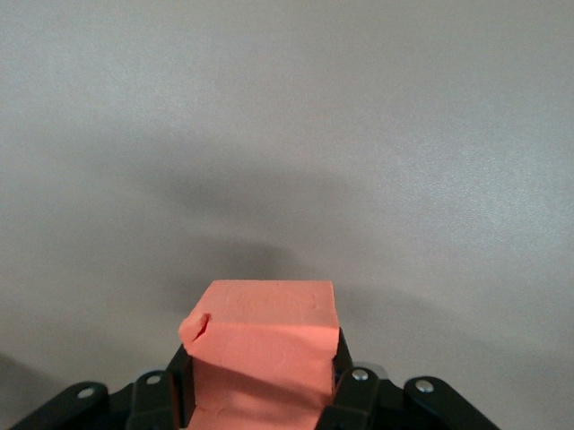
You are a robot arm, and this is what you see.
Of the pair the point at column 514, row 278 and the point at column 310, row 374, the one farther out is the point at column 514, row 278.
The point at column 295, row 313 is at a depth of 13 centimeters.
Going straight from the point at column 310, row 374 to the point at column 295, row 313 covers 2 centimeters.
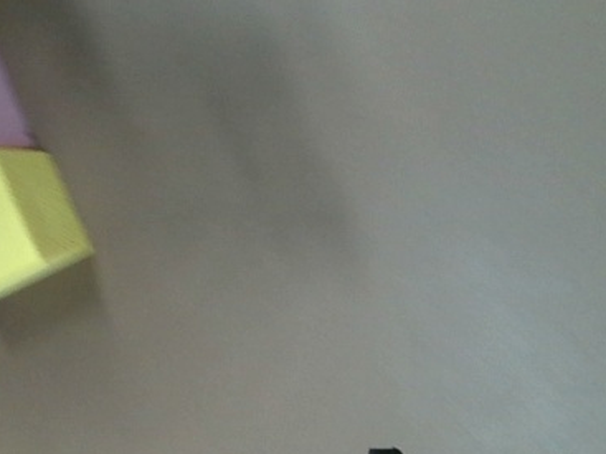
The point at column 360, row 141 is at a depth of 32 centimeters.
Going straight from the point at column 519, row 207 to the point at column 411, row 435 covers 13 centimeters.
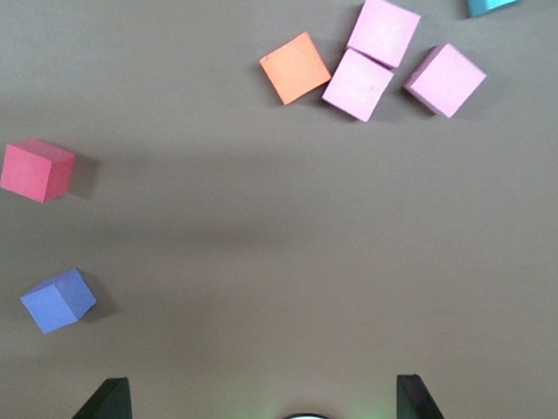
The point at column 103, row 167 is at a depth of 64 centimeters.
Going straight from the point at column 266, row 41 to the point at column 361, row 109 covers 15 centimeters.
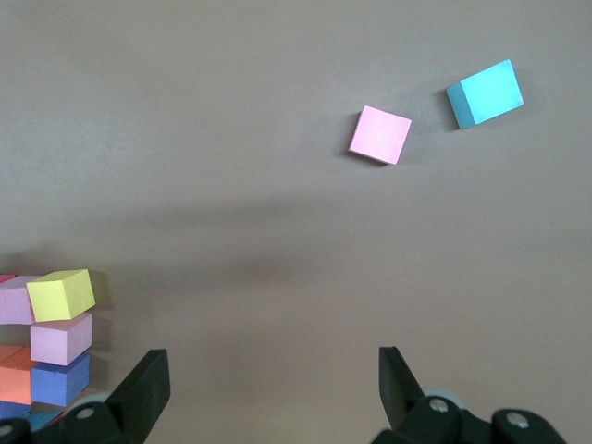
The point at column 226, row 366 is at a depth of 60 centimeters.
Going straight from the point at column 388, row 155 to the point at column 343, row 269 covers 19 centimeters.
